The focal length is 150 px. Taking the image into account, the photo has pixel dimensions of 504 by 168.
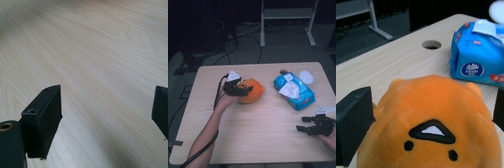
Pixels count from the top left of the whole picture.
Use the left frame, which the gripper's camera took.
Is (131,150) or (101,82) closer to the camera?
(131,150)

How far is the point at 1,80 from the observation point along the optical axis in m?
0.238

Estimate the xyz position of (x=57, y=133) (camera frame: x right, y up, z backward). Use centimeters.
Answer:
(-2.6, -5.0, -15.5)

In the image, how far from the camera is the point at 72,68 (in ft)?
0.664

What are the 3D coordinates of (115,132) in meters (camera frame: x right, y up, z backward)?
(0.028, -0.044, -0.136)

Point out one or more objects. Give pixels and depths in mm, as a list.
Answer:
- bench (101, 52): 201 mm

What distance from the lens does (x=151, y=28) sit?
0.196 meters

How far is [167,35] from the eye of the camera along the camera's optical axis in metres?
0.179

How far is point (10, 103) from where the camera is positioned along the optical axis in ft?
0.666

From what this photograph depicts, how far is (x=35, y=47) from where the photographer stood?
26.2cm

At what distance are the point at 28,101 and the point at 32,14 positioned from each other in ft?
0.783

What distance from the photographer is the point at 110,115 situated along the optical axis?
14.7 cm

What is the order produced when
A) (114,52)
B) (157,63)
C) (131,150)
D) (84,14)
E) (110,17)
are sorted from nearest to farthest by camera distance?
(131,150) → (157,63) → (114,52) → (110,17) → (84,14)

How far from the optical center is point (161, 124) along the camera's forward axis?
0.285ft

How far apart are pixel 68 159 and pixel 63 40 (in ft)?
0.586

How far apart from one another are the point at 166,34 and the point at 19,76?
20.9 centimetres

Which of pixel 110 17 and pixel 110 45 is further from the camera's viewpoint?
pixel 110 17

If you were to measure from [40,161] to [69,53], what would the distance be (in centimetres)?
14.2
